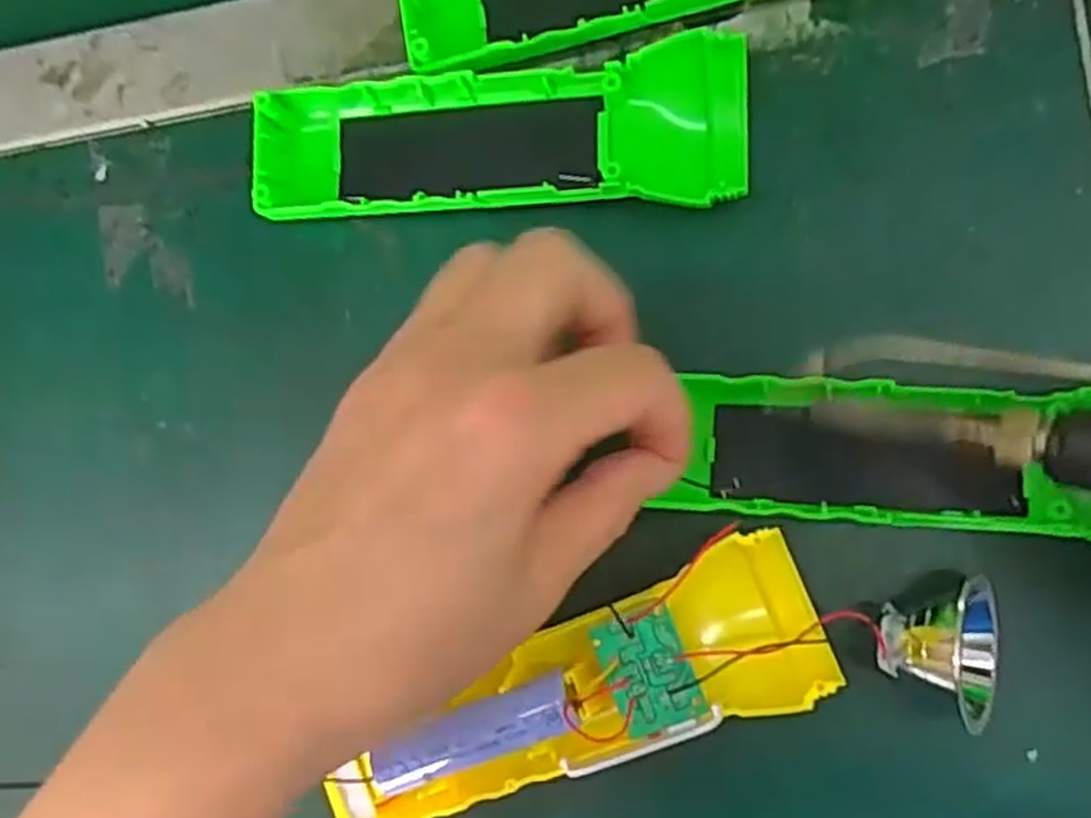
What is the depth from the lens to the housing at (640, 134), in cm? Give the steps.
Opposite edges: (251, 131), (747, 116)
Physical span across the line of sight: about 16.3 cm
Apparent span = sqrt((747 - 251)^2 + (131 - 116)^2) = 496 px
Focal length: about 850 px
Distance = focal length * physical span / apparent span = 850 * 16.3 / 496 = 27.9 cm
